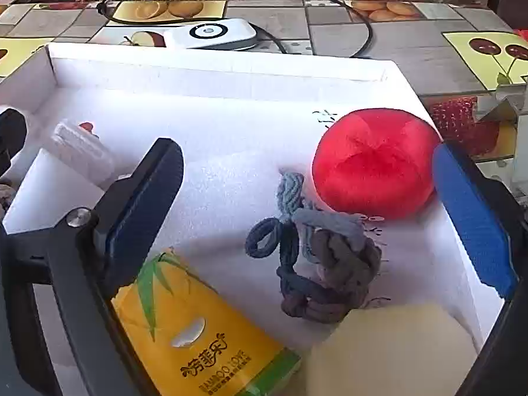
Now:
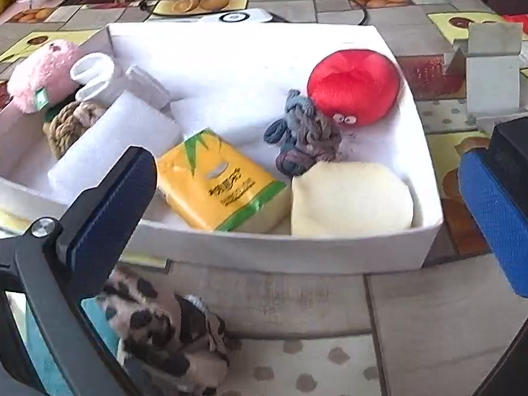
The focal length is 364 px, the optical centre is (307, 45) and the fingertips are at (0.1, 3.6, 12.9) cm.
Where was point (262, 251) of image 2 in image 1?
out of view
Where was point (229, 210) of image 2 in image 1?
out of view
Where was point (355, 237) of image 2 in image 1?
out of view
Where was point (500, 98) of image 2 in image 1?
out of view
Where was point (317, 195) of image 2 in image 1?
[348, 372]
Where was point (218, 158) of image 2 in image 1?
[189, 312]
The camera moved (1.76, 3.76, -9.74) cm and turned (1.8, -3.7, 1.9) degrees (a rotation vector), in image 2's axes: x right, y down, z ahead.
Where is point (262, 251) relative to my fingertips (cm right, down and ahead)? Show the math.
In image 1: out of view, so can't triangulate
Estimated depth ~ 14.9 cm
Right of the camera ~ -2.1 cm
Down from the camera ~ 9.6 cm
Offset = (right, down, depth) - fingertips = (-2.1, 9.6, 14.9) - (0.1, 3.6, 12.9) = (-2.2, 6.0, 2.0) cm
Would the fingertips close on that exact spot? no
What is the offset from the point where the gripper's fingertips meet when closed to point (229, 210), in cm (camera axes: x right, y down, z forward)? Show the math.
In image 1: out of view, so can't triangulate
Estimated depth ~ 16.9 cm
Right of the camera ~ -4.0 cm
Down from the camera ~ 8.4 cm
Offset = (right, down, depth) - fingertips = (-4.0, 8.4, 16.9) - (0.1, 3.6, 12.9) = (-4.1, 4.8, 4.0) cm
Would the fingertips close on that exact spot? no
